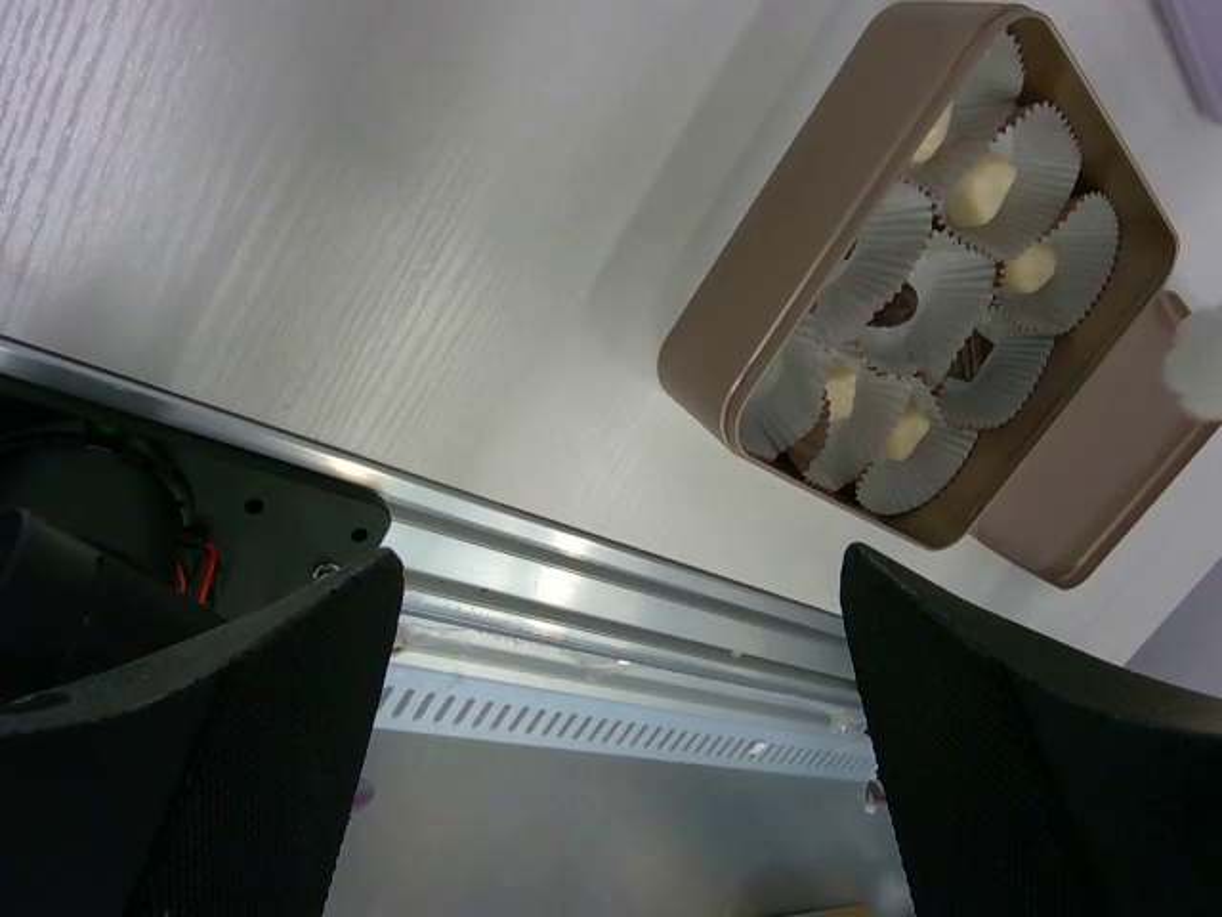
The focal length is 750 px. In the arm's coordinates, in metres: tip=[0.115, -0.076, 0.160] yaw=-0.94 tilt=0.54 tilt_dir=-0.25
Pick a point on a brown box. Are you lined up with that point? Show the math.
Brown box: at (919, 52)
Spot straight below the gripper: (436, 313)
Error right in the picture ≈ 0.171 m
Error up in the picture ≈ 0.080 m
Picture right, in the arm's axes = (cos(yaw), sin(yaw)) = (cos(-0.94), sin(-0.94)) = (0.590, -0.808)
Picture up, in the arm's axes = (-sin(yaw), cos(yaw)) = (0.808, 0.590)
Move = error right × picture right + error up × picture up = 0.171 × (0.590, -0.808) + 0.080 × (0.808, 0.590) = (0.166, -0.091) m
Goal = tip + move = (0.115, -0.076) + (0.166, -0.091) = (0.281, -0.167) m
Distance to move = √(0.166² + (-0.091)²) = 0.189 m
Lined up (within 0.02 m)? 0.189 ≥ 0.02, so no
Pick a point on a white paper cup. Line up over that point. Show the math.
White paper cup: at (1083, 239)
Spot straight below the gripper: (436, 313)
Error right in the picture ≈ 0.313 m
Error up in the picture ≈ -0.004 m
Picture right, in the arm's axes = (cos(yaw), sin(yaw)) = (cos(-0.94), sin(-0.94)) = (0.590, -0.808)
Picture up, in the arm's axes = (-sin(yaw), cos(yaw)) = (0.808, 0.590)
Move = error right × picture right + error up × picture up = 0.313 × (0.590, -0.808) + (-0.004) × (0.808, 0.590) = (0.181, -0.255) m
Goal = tip + move = (0.115, -0.076) + (0.181, -0.255) = (0.296, -0.331) m
Distance to move = √(0.181² + (-0.255)²) = 0.313 m
Lined up before the move (within 0.02 m)? 0.313 ≥ 0.02, so no
